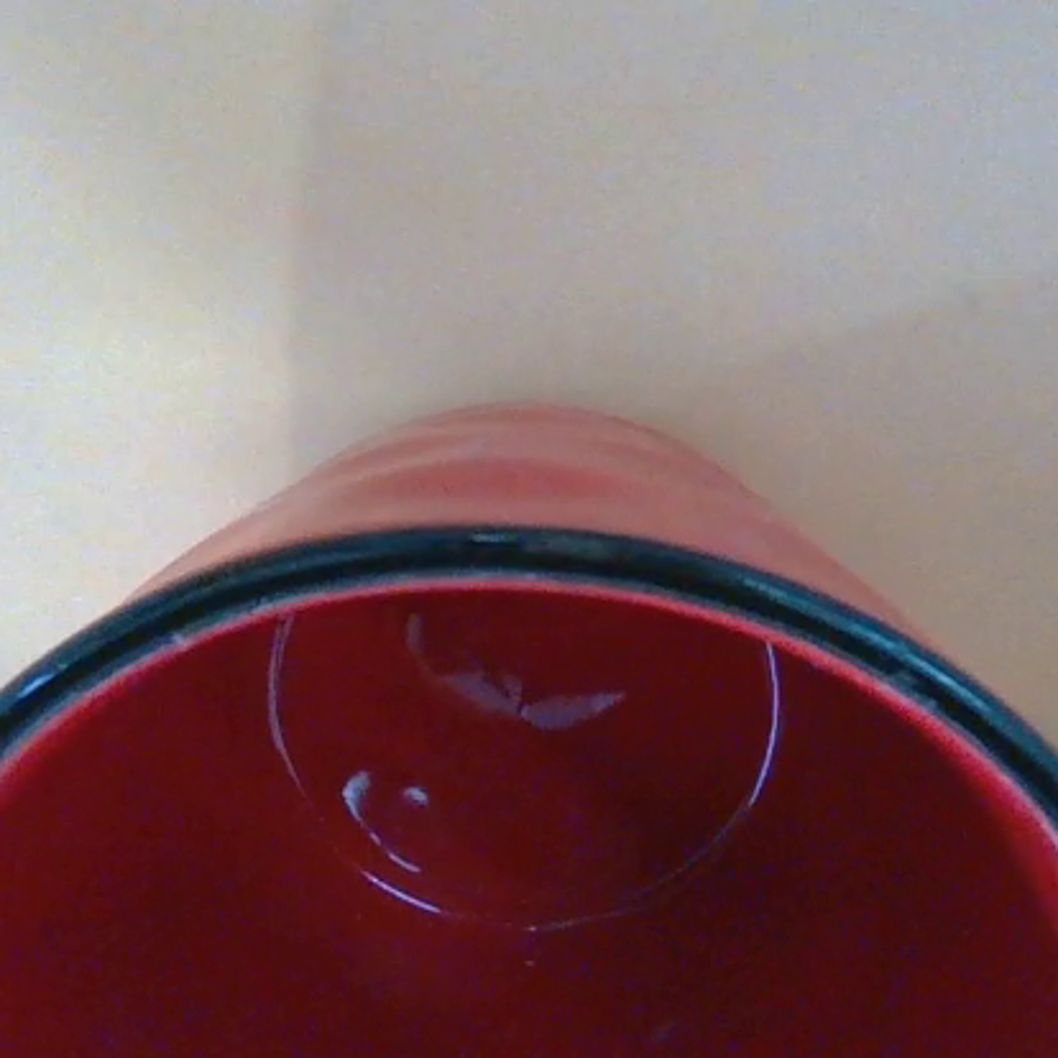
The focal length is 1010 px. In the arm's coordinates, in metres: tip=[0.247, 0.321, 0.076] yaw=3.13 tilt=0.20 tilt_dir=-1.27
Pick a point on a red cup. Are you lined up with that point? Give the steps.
Red cup: at (517, 821)
Spot straight below the gripper: (514, 758)
Error right in the picture: about 0.000 m
Error up in the picture: about -0.009 m
Picture right, in the arm's axes = (cos(yaw), sin(yaw)) = (cos(3.13), sin(3.13)) = (-1.000, 0.012)
Picture up, in the arm's axes = (-sin(yaw), cos(yaw)) = (-0.012, -1.000)
Move = error right * picture right + error up * picture up = 0.000 * (-1.000, 0.012) + (-0.009) * (-0.012, -1.000) = (0.000, 0.009) m
Target = tip + move = (0.247, 0.321) + (0.000, 0.009) = (0.247, 0.330) m
Length of the move = sqrt(0.000^2 + 0.009^2) = 0.009 m
Lined up (within 0.02 m)? 0.009 < 0.02, so yes
